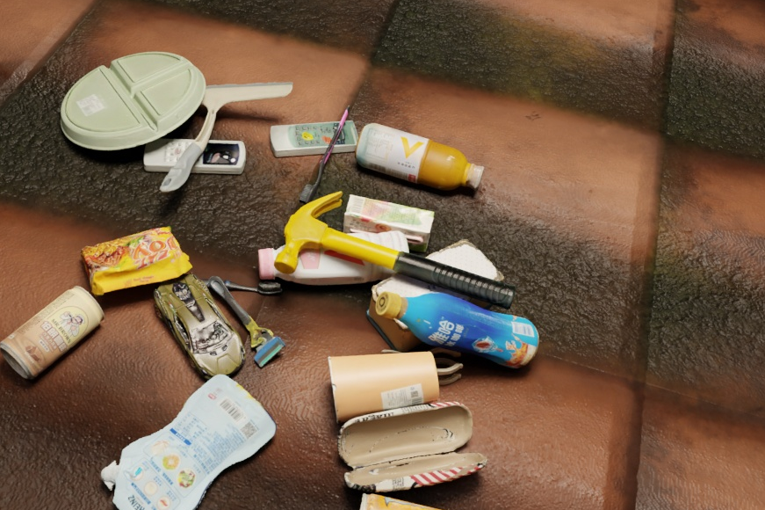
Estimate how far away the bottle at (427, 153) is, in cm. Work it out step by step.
Edges: (357, 141), (481, 178)
Physical size ≈ 19.1 cm
Size in pixels = √((481 - 357)² + (178 - 141)²) = 129 px
Focal length ≈ 810 px
Depth = focal length · physical size / size in pixels = 810 · 19.1 / 129 = 119.9 cm
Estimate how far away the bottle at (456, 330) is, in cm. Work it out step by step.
Edges: (375, 301), (538, 347)
Physical size ≈ 20.4 cm
Size in pixels = √((538 - 375)² + (347 - 301)²) = 169 px
Depth = focal length · physical size / size in pixels = 810 · 20.4 / 169 = 97.8 cm
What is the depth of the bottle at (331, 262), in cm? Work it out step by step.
Edges: (259, 274), (407, 249)
Physical size ≈ 20.0 cm
Size in pixels = √((407 - 259)² + (274 - 249)²) = 150 px
Depth = focal length · physical size / size in pixels = 810 · 20.0 / 150 = 108.0 cm
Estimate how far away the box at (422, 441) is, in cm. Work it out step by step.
Edges: (344, 482), (486, 458)
Physical size ≈ 16.3 cm
Size in pixels = √((486 - 344)² + (482 - 458)²) = 144 px
Depth = focal length · physical size / size in pixels = 810 · 16.3 / 144 = 91.7 cm
